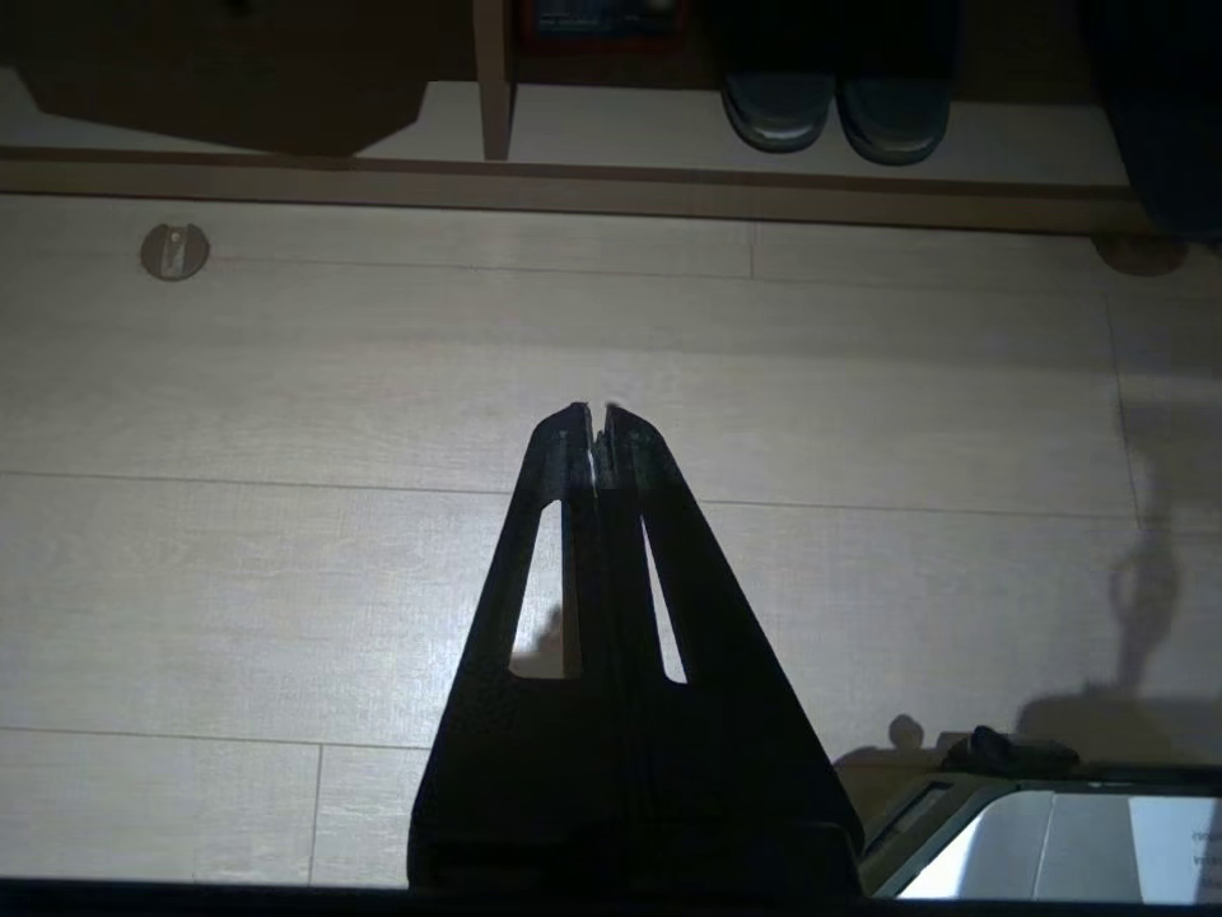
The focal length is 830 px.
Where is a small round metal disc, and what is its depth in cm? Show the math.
Location: (173, 251)
Opposite edges: (139, 252), (210, 252)
Size in the image = 210 - 139 = 71 px
Actual size ~ 6.3 cm
Distance = focal length * actual size / size in the image = 830 * 6.3 / 71 = 73.6 cm
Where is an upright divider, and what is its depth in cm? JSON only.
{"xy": [494, 77], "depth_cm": 57.0}
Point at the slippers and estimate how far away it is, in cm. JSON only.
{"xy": [1220, 154], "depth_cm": 63.4}
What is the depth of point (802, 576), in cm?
65.4
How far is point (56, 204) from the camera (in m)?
0.727
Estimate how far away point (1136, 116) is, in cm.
64.6
